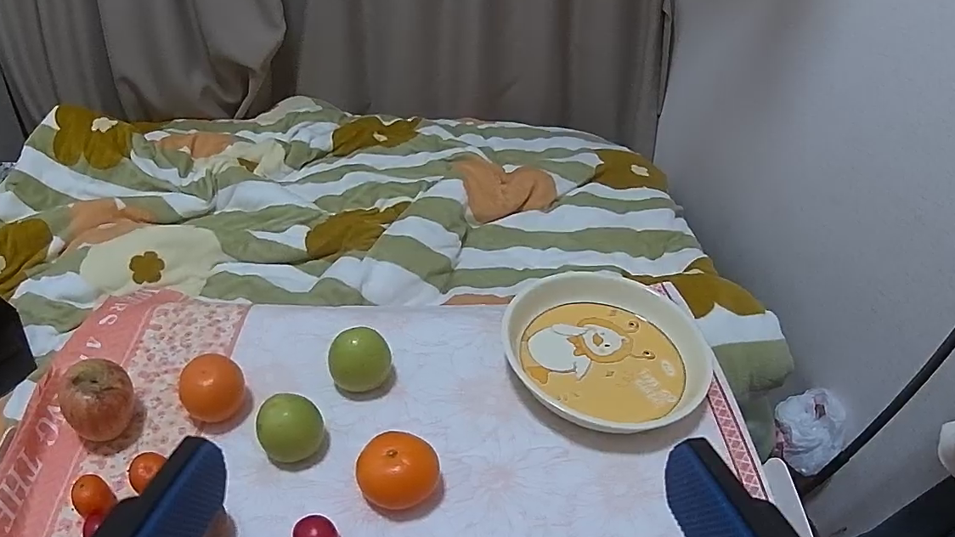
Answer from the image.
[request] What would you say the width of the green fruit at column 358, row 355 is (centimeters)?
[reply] Looks like 5.2 cm.
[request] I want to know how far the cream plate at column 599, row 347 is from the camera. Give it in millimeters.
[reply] Roughly 487 mm from the viewpoint.
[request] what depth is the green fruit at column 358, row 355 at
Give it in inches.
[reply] Approximately 16.5 in.
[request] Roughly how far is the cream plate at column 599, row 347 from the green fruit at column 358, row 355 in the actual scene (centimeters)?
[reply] Around 23.0 cm, point to point.
